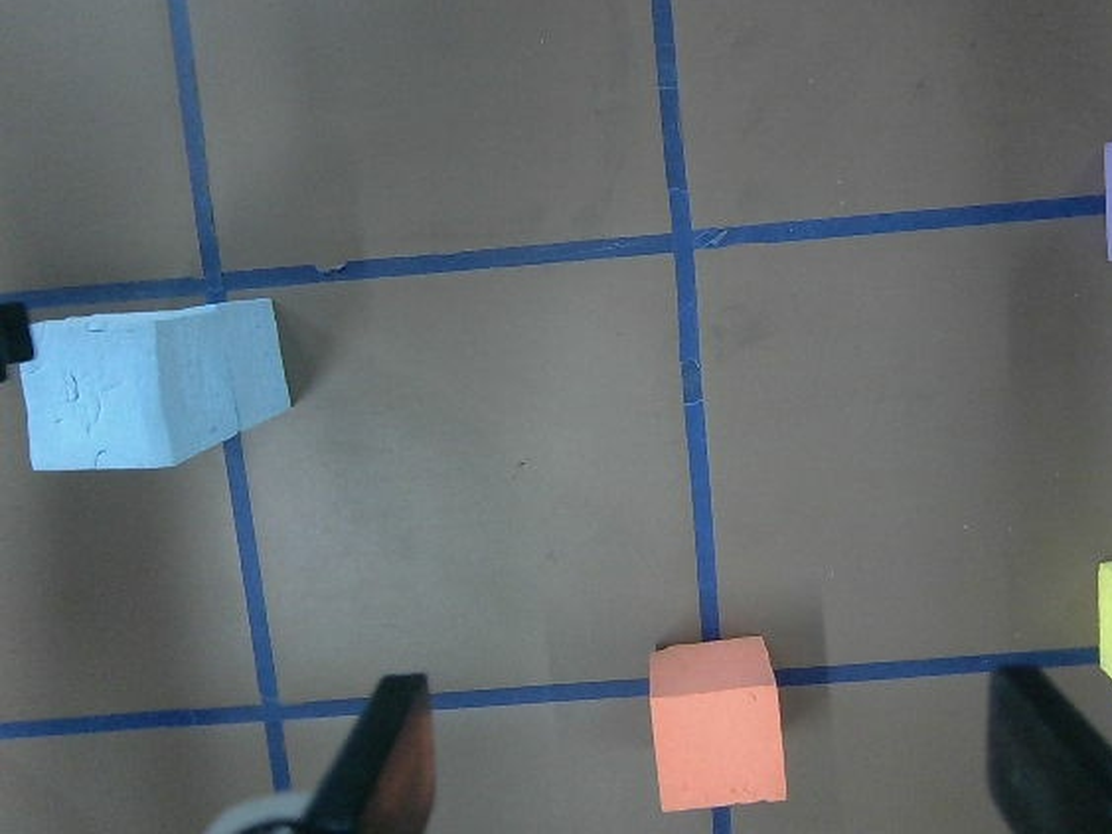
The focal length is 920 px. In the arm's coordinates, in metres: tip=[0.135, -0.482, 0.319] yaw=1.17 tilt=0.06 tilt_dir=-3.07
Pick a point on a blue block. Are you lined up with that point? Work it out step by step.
Blue block: at (129, 390)
Where the gripper would land: (677, 432)
Offset right in the image: about -0.218 m
Offset up in the image: about 0.039 m
Image right, in the arm's axes = (cos(yaw), sin(yaw)) = (cos(1.17), sin(1.17)) = (0.390, 0.921)
Image up, in the arm's axes = (-sin(yaw), cos(yaw)) = (-0.921, 0.390)
Move = offset right * image right + offset up * image up = -0.218 * (0.390, 0.921) + 0.039 * (-0.921, 0.390) = (-0.121, -0.186) m
Target = tip + move = (0.135, -0.482) + (-0.121, -0.186) = (0.014, -0.668) m
Length of the move = sqrt((-0.121)^2 + (-0.186)^2) = 0.222 m
Lined up (within 0.02 m)? 0.222 >= 0.02, so no
